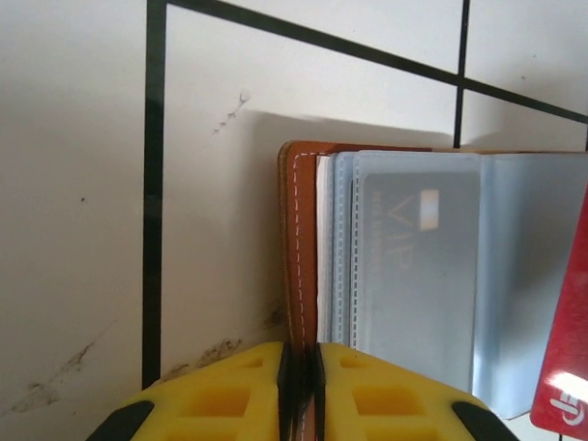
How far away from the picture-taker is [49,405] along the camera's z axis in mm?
74

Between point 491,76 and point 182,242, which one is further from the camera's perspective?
point 491,76

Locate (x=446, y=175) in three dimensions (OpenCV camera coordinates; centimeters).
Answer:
(4.6, -1.3, 11.4)

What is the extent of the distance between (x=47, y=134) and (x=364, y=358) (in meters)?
0.076

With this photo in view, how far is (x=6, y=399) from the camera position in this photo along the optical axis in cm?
7.0

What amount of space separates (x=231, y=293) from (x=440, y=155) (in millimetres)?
72

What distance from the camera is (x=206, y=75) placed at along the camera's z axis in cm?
8.4

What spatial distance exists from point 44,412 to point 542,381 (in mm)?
135

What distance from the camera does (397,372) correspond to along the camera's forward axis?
0.073 metres

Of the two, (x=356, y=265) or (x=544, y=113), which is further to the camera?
(x=544, y=113)

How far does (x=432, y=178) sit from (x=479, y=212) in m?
0.025

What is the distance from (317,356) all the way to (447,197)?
0.064m

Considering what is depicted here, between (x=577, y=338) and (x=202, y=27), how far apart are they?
0.133m

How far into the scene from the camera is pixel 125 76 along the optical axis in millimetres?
76

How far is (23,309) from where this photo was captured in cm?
7.0

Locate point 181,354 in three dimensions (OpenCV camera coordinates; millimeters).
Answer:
(-26, 30, 87)

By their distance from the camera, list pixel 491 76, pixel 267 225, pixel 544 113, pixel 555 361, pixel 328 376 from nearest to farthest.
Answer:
pixel 328 376 → pixel 267 225 → pixel 555 361 → pixel 491 76 → pixel 544 113

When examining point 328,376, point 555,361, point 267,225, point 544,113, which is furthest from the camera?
point 544,113

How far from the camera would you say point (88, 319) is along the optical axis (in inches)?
3.00

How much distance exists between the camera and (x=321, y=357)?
0.082 metres

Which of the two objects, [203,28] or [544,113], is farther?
[544,113]

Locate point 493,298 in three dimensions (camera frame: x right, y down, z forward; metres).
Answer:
(0.069, 0.027, 0.131)

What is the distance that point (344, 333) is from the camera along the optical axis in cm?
9.7
